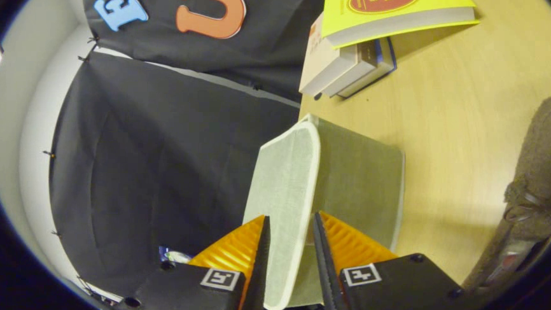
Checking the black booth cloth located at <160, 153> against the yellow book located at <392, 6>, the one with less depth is the yellow book.
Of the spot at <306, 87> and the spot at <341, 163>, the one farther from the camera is the spot at <306, 87>.
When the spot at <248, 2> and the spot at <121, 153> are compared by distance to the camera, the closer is the spot at <248, 2>.
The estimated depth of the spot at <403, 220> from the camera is 0.24 m.
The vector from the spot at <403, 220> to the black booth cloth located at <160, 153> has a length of 1.13 m.
